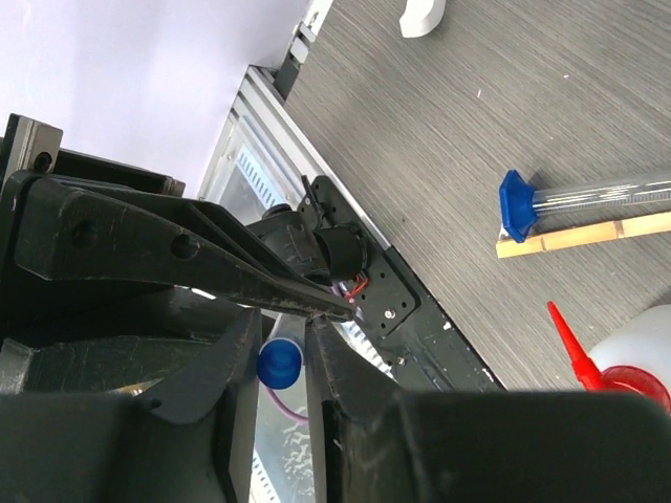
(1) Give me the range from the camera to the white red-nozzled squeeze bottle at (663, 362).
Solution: 9.9 inches.
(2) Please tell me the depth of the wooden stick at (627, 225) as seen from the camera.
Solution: 13.4 inches.
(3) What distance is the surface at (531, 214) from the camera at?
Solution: 14.2 inches.
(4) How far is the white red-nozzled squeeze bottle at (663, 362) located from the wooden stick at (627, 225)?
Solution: 4.8 inches.
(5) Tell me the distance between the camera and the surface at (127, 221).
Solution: 4.6 inches.
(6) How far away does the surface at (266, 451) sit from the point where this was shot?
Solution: 29.0 inches.
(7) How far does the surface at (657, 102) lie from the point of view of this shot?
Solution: 12.8 inches.
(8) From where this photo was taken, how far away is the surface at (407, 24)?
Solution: 16.6 inches.
